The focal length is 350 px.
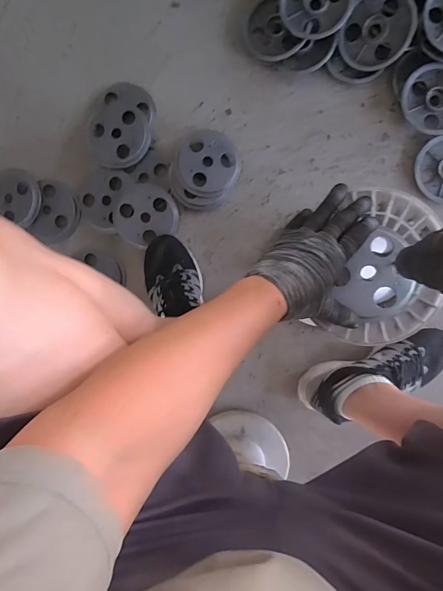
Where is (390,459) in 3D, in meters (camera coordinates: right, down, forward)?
(0.198, 0.192, 0.408)

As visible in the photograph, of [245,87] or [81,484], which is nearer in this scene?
[81,484]

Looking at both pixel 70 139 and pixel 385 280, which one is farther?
pixel 70 139

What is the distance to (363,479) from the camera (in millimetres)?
399

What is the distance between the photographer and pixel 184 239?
0.69 m

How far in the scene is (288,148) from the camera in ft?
2.23

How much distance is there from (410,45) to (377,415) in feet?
2.11

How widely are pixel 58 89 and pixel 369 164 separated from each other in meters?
0.63

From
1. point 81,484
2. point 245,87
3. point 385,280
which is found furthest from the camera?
point 245,87

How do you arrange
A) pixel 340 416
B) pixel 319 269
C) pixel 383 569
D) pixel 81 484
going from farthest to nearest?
1. pixel 340 416
2. pixel 319 269
3. pixel 383 569
4. pixel 81 484

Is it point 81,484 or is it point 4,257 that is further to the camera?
point 4,257

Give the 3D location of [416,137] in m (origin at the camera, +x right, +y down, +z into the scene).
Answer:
(0.366, -0.296, 0.653)

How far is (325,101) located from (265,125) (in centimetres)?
12.1

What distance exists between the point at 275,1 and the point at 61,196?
1.796 ft

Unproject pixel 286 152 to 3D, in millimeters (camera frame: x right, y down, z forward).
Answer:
(127, -279, 678)

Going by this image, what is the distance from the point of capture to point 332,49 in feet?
2.09

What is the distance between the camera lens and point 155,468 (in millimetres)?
236

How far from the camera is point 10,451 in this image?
0.19 meters

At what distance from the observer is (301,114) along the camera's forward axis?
67.3cm

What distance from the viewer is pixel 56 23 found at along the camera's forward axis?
697 millimetres

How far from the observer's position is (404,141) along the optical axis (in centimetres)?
65.8

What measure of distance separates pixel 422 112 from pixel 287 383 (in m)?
0.57

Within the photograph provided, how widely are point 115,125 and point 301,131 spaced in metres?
0.36
